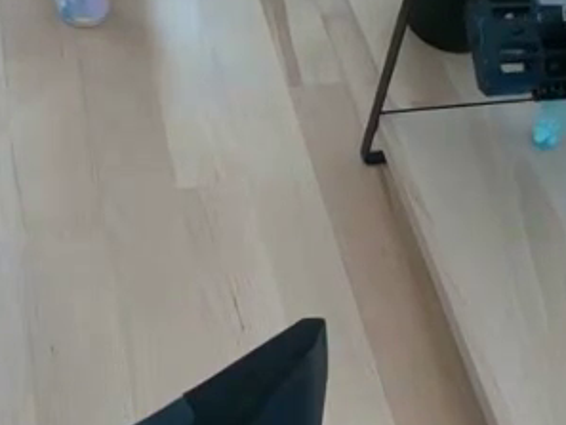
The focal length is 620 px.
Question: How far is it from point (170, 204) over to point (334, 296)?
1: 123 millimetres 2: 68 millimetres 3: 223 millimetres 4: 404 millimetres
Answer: 1

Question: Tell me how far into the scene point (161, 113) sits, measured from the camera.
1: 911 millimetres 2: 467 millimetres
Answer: 2

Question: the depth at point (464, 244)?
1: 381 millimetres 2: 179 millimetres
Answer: 1

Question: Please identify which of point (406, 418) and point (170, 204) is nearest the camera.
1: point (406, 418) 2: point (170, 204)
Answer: 1

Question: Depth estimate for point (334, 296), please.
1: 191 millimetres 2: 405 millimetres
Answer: 2

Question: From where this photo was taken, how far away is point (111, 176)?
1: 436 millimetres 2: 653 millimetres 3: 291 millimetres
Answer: 1

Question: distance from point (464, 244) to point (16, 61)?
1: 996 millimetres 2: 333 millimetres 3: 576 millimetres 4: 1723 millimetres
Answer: 2

